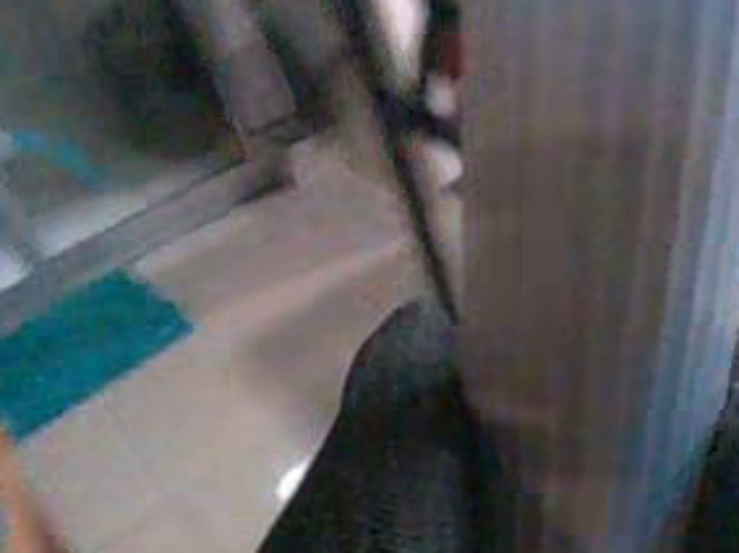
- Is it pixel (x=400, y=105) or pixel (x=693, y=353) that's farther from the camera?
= pixel (x=400, y=105)
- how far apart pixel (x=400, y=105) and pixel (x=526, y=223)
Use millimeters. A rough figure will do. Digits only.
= 972
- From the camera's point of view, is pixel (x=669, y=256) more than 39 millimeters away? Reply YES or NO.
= YES
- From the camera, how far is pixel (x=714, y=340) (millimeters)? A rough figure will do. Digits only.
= 70
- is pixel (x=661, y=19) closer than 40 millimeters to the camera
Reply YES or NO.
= NO
